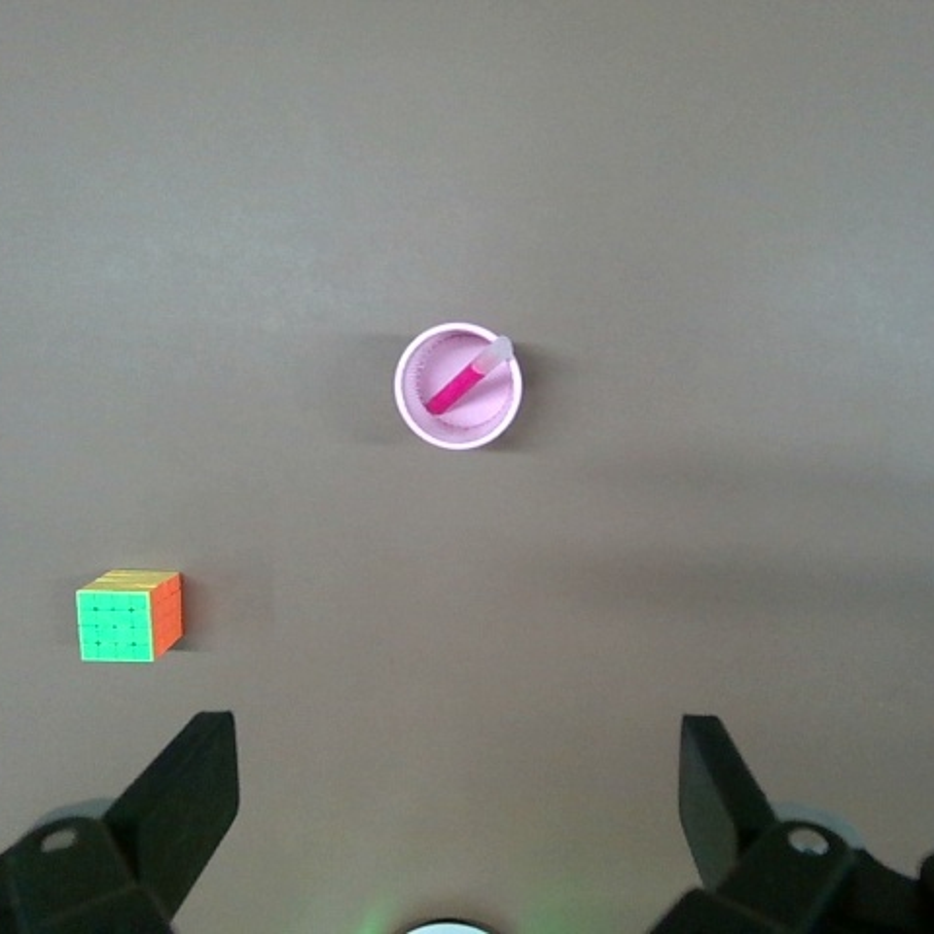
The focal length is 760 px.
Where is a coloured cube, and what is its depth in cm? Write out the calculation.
Position in the image: (131, 608)
Opposite edges: (129, 571), (129, 660)
Span in pixels = 660 - 571 = 89 px
True span ≈ 7.5 cm
Distance = focal length · true span / span in pixels = 760 · 7.5 / 89 = 64.0 cm
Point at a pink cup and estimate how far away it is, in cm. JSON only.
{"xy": [471, 417], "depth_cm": 62.9}
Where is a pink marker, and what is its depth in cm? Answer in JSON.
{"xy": [497, 351], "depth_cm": 54.5}
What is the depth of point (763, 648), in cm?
67.1
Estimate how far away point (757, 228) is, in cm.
61.5
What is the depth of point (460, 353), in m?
0.62
